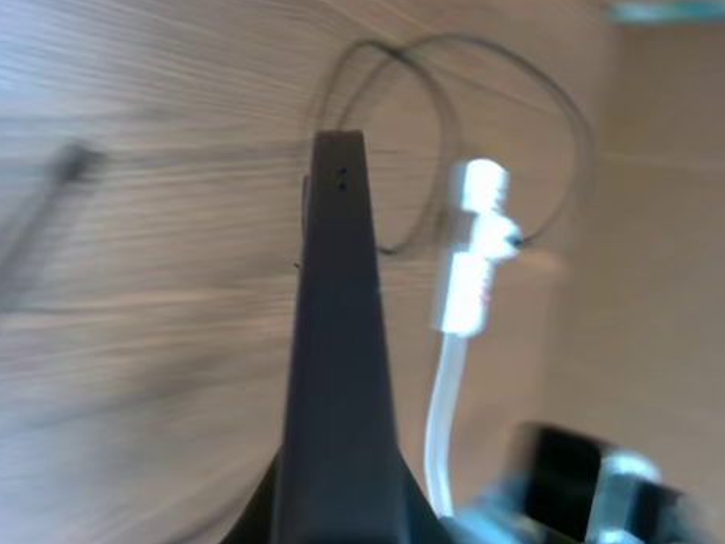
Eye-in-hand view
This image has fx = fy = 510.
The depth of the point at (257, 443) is 46 cm.
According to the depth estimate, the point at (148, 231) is 33 cm from the camera.
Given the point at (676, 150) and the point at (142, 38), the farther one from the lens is the point at (676, 150).
